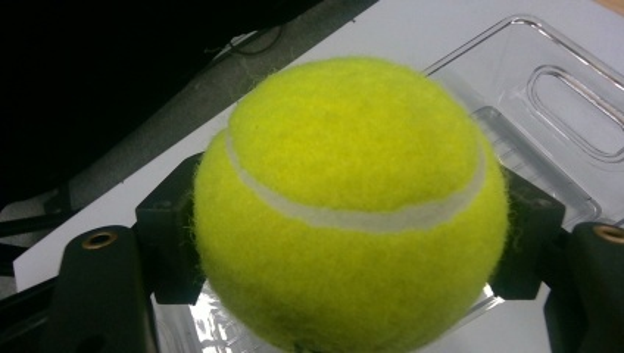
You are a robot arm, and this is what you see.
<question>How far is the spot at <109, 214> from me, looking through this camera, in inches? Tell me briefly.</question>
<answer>The camera is 10.9 inches from the spot at <109, 214>.</answer>
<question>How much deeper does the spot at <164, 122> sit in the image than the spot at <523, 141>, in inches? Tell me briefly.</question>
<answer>Around 38.5 inches, I think.</answer>
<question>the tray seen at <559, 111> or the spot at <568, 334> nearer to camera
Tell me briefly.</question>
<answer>The spot at <568, 334>, I think.</answer>
